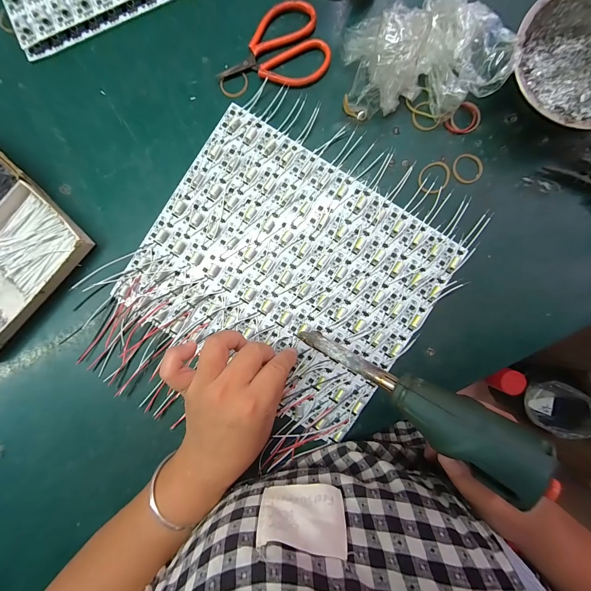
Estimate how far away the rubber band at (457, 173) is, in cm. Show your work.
Edges: (451, 169), (483, 169)
Real span ≈ 3.2 cm
Apparent span = 483 - 451 = 32 px
Focal length ≈ 260 px
Distance from the camera = focal length × real span / apparent span = 260 × 3.2 / 32 = 26.0 cm
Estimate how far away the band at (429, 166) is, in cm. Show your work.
Edges: (434, 161), (434, 194)
Real span ≈ 3.4 cm
Apparent span = 194 - 161 = 33 px
Distance from the camera = focal length × real span / apparent span = 260 × 3.4 / 33 = 26.8 cm
